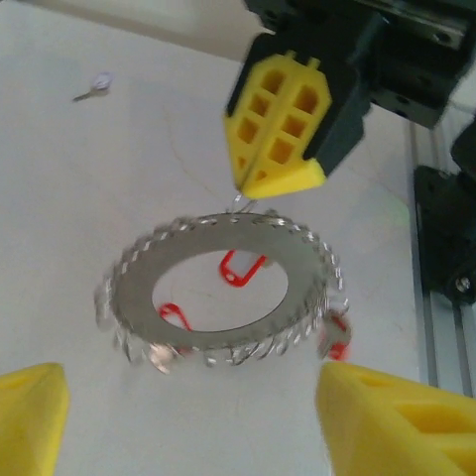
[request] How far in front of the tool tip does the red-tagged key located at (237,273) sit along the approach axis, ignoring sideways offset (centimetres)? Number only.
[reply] 25.8
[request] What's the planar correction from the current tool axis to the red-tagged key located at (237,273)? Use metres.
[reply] right: 0.047; down: 0.124
